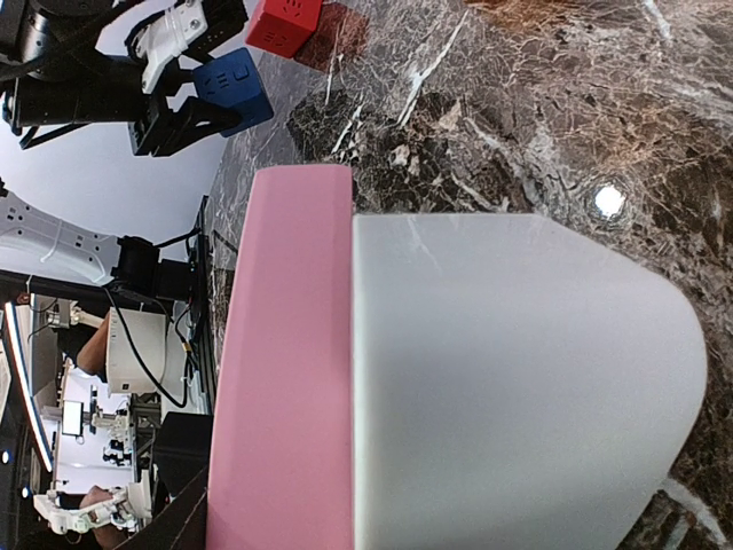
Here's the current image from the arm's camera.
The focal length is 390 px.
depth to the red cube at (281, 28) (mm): 334
